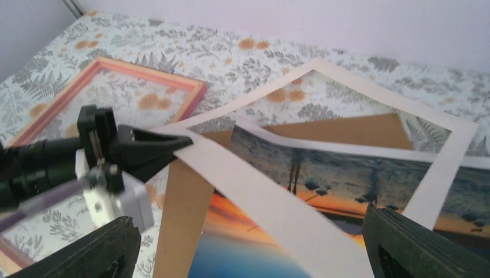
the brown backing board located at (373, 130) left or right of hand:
Right.
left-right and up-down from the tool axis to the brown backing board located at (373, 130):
Right by 206 mm, down by 92 mm.
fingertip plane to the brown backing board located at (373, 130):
321 mm.
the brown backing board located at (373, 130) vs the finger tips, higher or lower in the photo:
Higher.
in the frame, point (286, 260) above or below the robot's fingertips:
Below.
